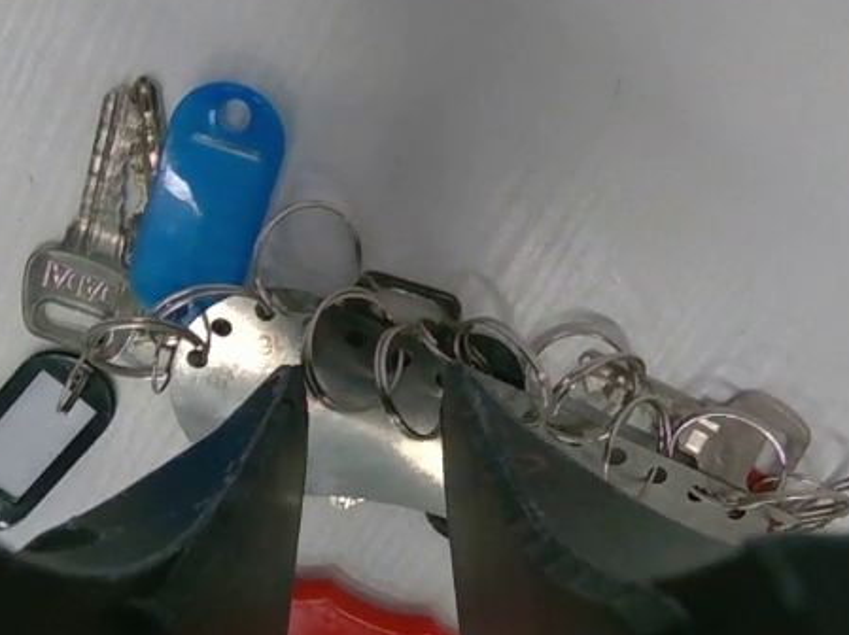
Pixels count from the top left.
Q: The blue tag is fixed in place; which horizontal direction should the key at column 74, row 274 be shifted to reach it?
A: Right
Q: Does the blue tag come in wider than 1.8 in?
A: No
